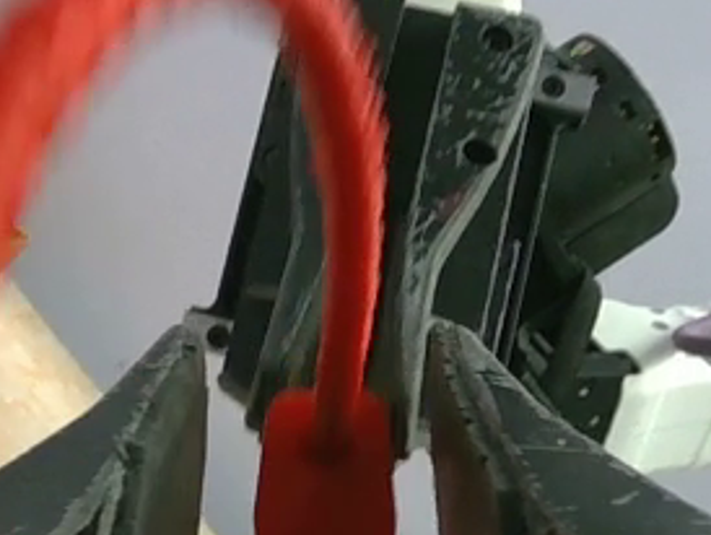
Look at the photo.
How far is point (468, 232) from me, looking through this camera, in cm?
23.1 cm
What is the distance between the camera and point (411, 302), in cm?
19.2 cm
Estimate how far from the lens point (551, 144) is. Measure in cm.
26.0 cm
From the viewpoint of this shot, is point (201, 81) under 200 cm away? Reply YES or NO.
YES
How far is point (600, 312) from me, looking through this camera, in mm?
397 mm
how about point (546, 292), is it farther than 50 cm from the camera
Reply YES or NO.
NO
